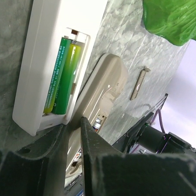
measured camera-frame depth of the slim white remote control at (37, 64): 8.1cm
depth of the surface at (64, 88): 10.4cm
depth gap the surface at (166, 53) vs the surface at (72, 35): 28.8cm
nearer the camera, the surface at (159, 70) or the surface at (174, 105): the surface at (159, 70)
